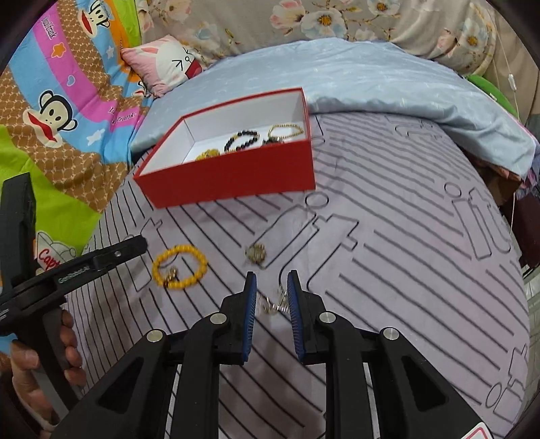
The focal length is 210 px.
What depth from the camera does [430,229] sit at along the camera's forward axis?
6.47 inches

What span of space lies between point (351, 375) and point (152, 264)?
0.243 meters

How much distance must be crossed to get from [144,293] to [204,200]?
138 mm

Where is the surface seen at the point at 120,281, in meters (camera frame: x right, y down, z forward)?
(-0.200, 0.071, 0.218)

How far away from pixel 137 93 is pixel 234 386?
3.040ft

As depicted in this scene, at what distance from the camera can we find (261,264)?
0.192 metres

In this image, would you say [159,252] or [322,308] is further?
[159,252]

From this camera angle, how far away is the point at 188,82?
2.391 feet

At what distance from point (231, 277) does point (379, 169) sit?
212 millimetres

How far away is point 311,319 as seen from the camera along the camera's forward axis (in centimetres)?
7.9

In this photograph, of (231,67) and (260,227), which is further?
(231,67)

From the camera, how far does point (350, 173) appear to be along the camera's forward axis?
0.232 m

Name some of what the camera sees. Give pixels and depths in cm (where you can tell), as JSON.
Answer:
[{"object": "gold bracelet", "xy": [285, 130]}, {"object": "black bead bracelet", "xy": [241, 140]}, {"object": "gold charm", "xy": [171, 274], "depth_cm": 20.4}, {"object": "pink pillow", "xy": [165, 64], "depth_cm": 64.1}, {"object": "cartoon blanket", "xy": [68, 101]}, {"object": "pale blue quilt", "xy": [371, 78], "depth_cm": 35.9}]

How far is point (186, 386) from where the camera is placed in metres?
0.044

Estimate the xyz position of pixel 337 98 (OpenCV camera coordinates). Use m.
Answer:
(0.118, -0.230, 0.308)

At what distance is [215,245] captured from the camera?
0.216 metres

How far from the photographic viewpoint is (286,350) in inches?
5.65

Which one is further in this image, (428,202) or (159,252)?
(159,252)
